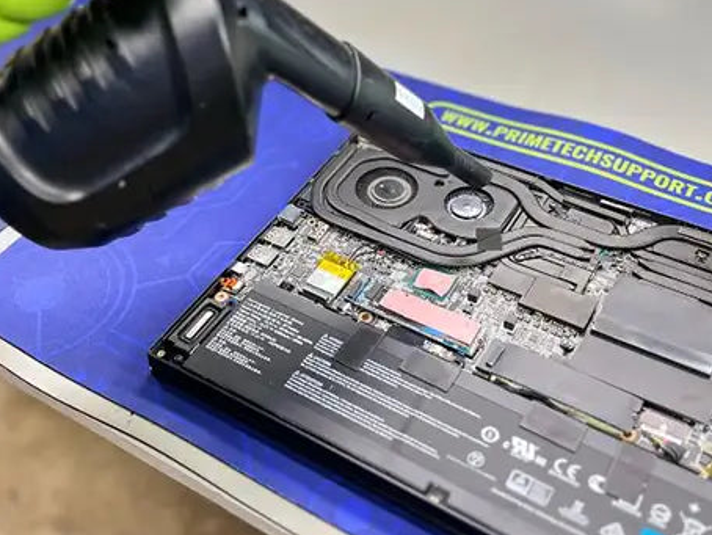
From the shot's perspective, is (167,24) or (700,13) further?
(700,13)

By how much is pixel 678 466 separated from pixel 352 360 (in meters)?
0.24

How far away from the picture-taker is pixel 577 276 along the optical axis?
727 millimetres

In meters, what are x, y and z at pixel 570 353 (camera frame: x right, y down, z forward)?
(0.16, 0.07, 0.68)

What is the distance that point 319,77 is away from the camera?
0.58 m

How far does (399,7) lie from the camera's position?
3.77 feet

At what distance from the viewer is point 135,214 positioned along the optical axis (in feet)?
1.84

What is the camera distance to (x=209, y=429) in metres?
0.69

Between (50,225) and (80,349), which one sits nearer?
(50,225)

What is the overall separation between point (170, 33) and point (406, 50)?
0.62m

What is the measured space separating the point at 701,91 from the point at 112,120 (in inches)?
29.2

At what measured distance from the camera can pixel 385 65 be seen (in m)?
1.06

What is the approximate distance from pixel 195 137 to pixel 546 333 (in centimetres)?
33

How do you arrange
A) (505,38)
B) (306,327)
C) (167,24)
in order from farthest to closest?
(505,38), (306,327), (167,24)

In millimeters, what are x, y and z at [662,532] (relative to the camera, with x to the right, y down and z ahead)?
(200, 173, 584)

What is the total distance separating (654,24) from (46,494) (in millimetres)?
1046

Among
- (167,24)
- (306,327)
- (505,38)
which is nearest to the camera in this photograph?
(167,24)

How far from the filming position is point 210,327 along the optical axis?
0.71 meters

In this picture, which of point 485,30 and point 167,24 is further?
point 485,30

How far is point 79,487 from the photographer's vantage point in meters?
1.27

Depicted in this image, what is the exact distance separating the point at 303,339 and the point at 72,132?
10.1 inches

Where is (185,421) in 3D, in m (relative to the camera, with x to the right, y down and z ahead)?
(-0.14, 0.12, 0.70)

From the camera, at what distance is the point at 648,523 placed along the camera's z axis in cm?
59
